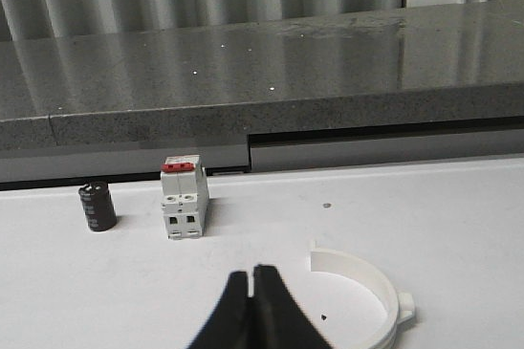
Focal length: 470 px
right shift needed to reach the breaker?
no
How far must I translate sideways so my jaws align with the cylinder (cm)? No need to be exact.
16cm to the left
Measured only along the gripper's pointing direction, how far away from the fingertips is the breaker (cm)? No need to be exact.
34cm
